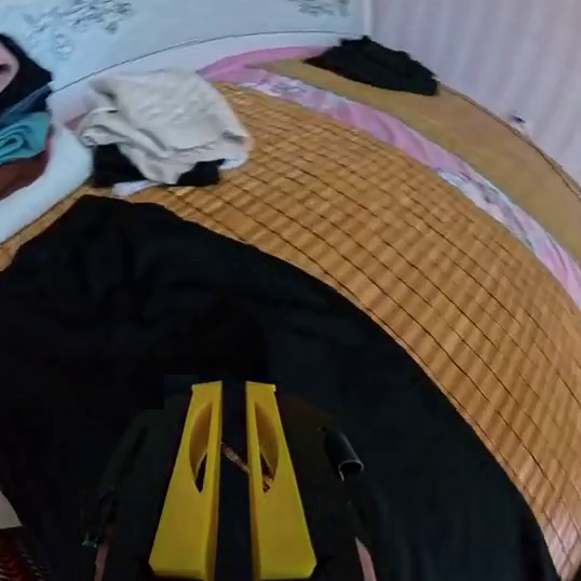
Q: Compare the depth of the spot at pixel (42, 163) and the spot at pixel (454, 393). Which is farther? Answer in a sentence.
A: Of the spot at pixel (42, 163) and the spot at pixel (454, 393), the one farther from the camera is the spot at pixel (42, 163).
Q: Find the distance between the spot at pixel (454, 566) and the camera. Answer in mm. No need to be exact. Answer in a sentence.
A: Measured from the camera, the spot at pixel (454, 566) is 197 mm away.
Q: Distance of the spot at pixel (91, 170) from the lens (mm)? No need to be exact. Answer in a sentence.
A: The spot at pixel (91, 170) has a depth from the camera of 469 mm.
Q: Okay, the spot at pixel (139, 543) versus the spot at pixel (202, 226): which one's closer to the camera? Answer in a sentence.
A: Of the spot at pixel (139, 543) and the spot at pixel (202, 226), the one in front from the camera's view is the spot at pixel (139, 543).
